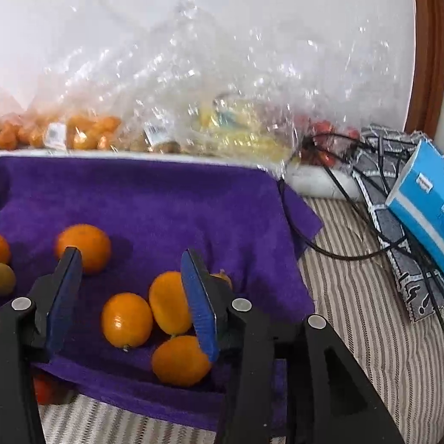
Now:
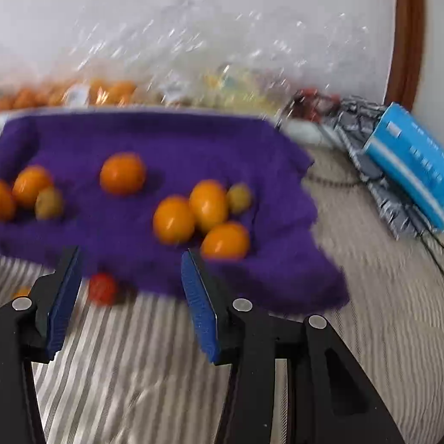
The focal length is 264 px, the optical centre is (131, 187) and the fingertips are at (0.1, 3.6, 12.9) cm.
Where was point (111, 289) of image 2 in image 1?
[47, 394]
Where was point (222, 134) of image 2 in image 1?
[212, 190]
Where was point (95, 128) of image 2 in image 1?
[69, 176]
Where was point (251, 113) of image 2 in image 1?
[248, 162]
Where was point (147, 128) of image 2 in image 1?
[123, 180]
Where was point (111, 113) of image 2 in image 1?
[86, 159]
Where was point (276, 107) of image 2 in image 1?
[281, 153]
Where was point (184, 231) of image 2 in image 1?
[139, 334]
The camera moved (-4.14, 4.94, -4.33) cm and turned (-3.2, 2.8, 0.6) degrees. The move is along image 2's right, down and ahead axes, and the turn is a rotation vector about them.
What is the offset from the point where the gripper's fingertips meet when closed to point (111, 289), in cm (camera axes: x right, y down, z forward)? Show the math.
Match in image 1: (47, 394)
Lens distortion: too large to triangulate
Estimated depth ≈ 16.5 cm
Right of the camera ≈ -1.3 cm
Down from the camera ≈ 6.7 cm
From the fingertips = (right, down, depth) − fingertips = (-1.3, 6.7, 16.5) − (0.1, 3.6, 12.9) = (-1.4, 3.1, 3.6) cm
Between the fingers? no
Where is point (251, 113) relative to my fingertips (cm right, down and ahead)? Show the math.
Match in image 1: (248, 162)
Lens distortion: too large to triangulate
Estimated depth ≈ 28.6 cm
Right of the camera ≈ 14.4 cm
Down from the camera ≈ -8.9 cm
From the fingertips = (right, down, depth) − fingertips = (14.4, -8.9, 28.6) − (0.1, 3.6, 12.9) = (14.3, -12.5, 15.7) cm
Between the fingers? no
